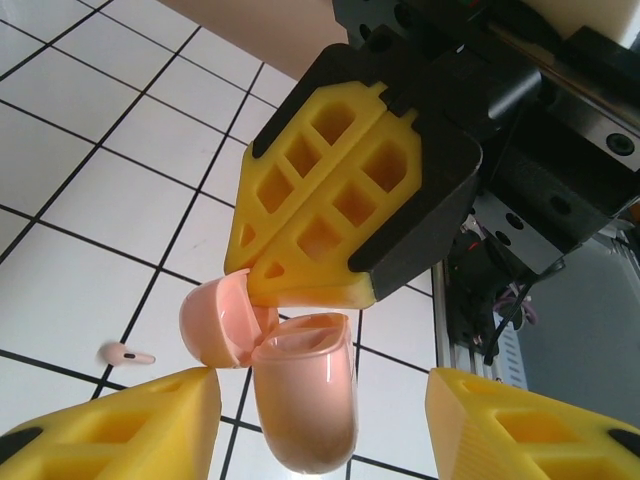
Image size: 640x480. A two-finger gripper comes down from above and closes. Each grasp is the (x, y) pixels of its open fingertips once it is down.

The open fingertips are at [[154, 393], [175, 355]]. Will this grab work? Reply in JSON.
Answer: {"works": false, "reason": "misses"}

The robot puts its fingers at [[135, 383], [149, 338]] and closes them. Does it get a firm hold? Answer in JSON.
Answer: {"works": true}

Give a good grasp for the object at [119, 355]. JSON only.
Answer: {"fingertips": [[120, 379], [141, 341]]}

